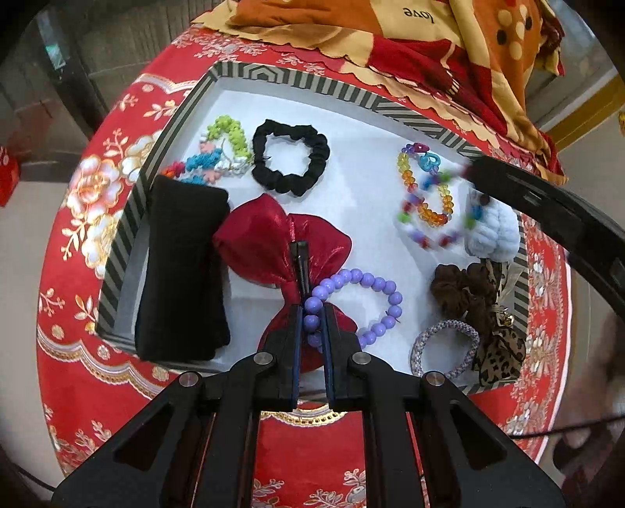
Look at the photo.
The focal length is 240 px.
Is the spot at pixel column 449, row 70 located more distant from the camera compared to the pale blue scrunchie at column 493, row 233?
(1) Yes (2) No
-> 1
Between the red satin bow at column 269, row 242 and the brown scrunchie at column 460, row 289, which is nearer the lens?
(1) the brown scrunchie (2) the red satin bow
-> 2
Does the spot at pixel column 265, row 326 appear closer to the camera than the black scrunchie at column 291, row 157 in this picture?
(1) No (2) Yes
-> 2
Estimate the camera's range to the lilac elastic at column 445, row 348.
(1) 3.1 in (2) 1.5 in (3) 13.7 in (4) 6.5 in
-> 4
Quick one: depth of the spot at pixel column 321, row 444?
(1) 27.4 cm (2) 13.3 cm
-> 2
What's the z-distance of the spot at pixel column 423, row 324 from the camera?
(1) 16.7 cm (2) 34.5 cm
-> 1
